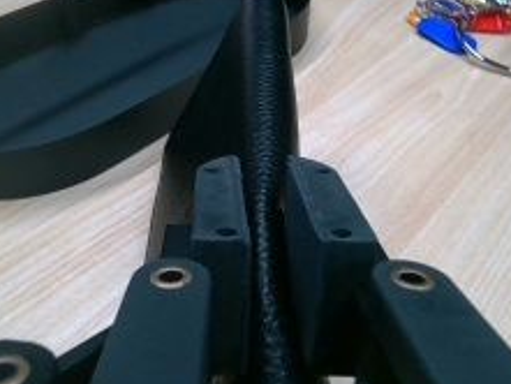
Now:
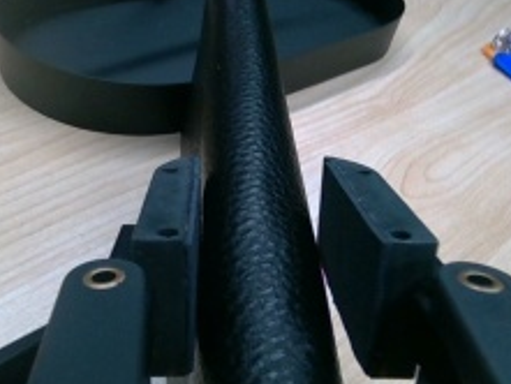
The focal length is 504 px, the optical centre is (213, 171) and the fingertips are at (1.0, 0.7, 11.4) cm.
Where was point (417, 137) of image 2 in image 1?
[330, 133]
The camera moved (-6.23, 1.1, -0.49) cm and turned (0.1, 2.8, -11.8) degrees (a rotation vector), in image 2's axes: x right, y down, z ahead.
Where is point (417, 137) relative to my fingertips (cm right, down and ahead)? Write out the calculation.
Same point in image 1: (330, 133)
Lens distortion: small
Without the rotation = (330, 133) rotated by (-0.1, -2.8, 11.8) degrees = (310, 156)
Disparity in x = 310 - 417 = -107 px
Pixels from centre = 310 - 213 = 97 px
Depth = (focal length · move right - pixels from centre · move ahead) / disparity = (504 · (-6.23) - 97 · (-0.49)) / (-107) = (-3139.92 - (-47.53)) / (-107) = -3092.39 / (-107) = 28.9 cm
Right of the camera = (x - centre x) · depth / focal length = (417 - 213) · 28.9 / 504 = 11.7 cm
Down from the camera = (y - centre y) · depth / focal length = (137 - 171) · 28.9 / 504 = -1.9 cm
From the fingertips = (right, down, depth) - fingertips = (11.7, -1.9, 28.9) - (1.0, 0.7, 11.4) = (10.7, -2.6, 17.5) cm
If I closed now, would that point be between the fingertips? no
